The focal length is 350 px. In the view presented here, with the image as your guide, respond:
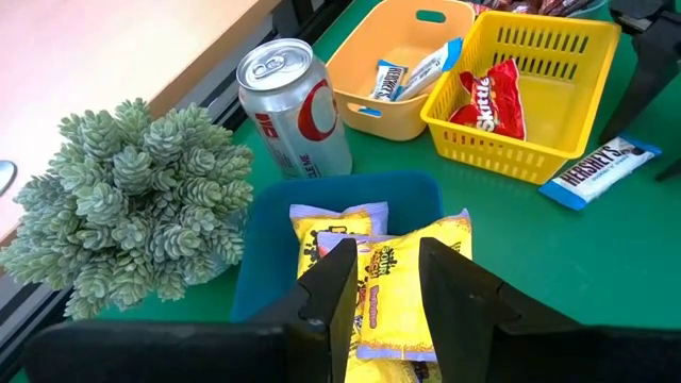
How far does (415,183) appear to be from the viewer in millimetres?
232

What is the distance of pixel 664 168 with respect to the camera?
0.263 meters

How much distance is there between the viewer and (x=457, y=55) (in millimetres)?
283

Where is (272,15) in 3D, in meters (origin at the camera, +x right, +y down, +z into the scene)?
(-0.108, -0.276, 0.526)

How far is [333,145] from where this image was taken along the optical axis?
0.884 ft

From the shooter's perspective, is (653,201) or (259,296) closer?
(259,296)

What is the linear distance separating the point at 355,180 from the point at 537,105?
203mm

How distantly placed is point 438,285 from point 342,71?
11.42 inches

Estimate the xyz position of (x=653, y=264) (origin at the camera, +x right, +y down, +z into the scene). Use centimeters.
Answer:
(20.9, 4.7, 22.9)

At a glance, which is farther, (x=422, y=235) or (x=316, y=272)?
(x=422, y=235)

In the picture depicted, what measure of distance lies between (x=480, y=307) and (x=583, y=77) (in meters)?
0.333

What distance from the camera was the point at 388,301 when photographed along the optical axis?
0.653ft

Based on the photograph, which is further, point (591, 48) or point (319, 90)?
point (591, 48)

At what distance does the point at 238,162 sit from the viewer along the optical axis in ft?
0.790

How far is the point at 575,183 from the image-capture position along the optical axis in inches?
10.32

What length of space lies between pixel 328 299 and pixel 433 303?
0.112ft

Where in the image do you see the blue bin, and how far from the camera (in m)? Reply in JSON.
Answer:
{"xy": [278, 228], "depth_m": 0.256}

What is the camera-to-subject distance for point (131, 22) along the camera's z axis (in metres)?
0.545
